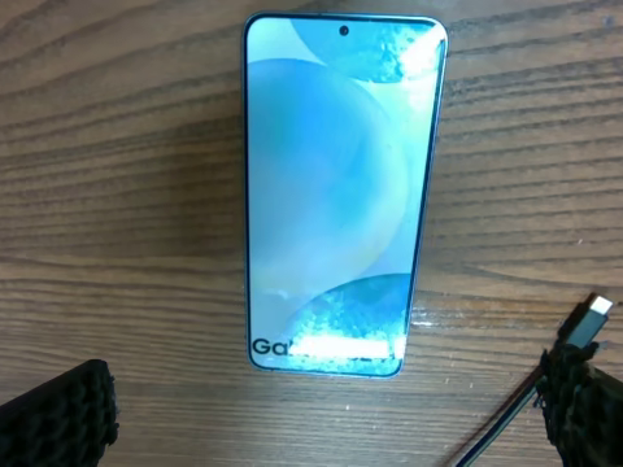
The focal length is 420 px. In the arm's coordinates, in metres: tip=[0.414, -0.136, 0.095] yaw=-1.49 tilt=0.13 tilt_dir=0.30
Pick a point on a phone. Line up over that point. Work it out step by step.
Phone: pixel (343, 195)
Where the gripper would land: (322, 243)
Gap right in the image ≈ 0.009 m
Gap up in the image ≈ 0.021 m
Image right, in the arm's axes = (cos(yaw), sin(yaw)) = (cos(-1.49), sin(-1.49)) = (0.081, -0.997)
Image up, in the arm's axes = (-sin(yaw), cos(yaw)) = (0.997, 0.081)
Move = gap right · image right + gap up · image up = 0.009 · (0.081, -0.997) + 0.021 · (0.997, 0.081) = (0.022, -0.007) m
New position = tip + move = (0.414, -0.136) + (0.022, -0.007) = (0.436, -0.143) m
Distance to move = √(0.022² + (-0.007)²) = 0.023 m
Lined up to begin with (within 0.02 m)? 0.023 ≥ 0.02, so no
